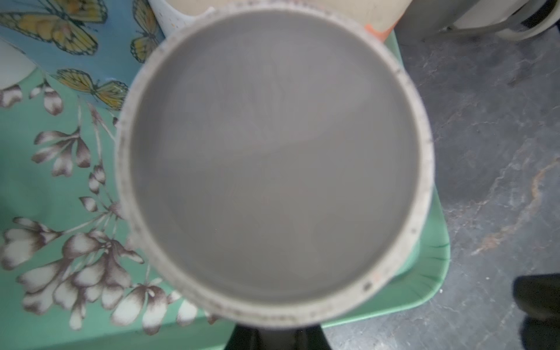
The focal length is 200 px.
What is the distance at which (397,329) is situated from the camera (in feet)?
0.511

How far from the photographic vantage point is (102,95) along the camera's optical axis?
0.140 meters

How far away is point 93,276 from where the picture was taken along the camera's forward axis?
0.448ft

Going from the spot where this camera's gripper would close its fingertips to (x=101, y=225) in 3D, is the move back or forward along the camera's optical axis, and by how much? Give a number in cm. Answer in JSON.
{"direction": "forward", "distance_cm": 4.7}

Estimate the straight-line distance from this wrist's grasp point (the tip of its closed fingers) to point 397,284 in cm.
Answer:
11.6

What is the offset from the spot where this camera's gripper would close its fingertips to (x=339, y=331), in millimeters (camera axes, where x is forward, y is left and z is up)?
(55, -47, -61)

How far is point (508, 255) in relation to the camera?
0.584 ft

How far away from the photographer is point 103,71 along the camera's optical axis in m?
0.123

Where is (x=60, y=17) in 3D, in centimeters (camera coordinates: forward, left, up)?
(9.3, 10.3, 7.1)

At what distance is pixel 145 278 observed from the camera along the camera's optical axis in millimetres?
140

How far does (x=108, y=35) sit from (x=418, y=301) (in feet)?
0.842

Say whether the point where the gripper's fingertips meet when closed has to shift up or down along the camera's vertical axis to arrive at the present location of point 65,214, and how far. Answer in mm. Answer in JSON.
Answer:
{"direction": "up", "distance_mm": 25}

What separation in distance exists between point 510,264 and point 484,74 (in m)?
0.185

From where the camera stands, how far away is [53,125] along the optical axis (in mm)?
152

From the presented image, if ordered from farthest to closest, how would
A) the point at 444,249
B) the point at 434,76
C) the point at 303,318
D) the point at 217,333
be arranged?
the point at 434,76
the point at 444,249
the point at 217,333
the point at 303,318

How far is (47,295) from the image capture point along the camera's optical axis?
0.432ft

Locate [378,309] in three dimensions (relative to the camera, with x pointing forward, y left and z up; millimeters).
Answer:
(139, -72, -88)

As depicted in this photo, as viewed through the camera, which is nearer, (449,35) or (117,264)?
(117,264)

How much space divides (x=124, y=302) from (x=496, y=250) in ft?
1.013

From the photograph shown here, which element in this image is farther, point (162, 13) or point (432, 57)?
point (432, 57)

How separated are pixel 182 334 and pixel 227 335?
31 mm

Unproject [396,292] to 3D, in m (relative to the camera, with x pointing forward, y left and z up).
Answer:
(0.150, -0.091, -0.083)

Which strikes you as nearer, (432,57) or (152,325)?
(152,325)

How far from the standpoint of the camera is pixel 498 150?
19.8 cm

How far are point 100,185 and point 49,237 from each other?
45 mm

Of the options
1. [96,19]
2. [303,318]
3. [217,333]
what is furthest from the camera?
[217,333]

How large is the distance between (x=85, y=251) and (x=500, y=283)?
33.7 cm
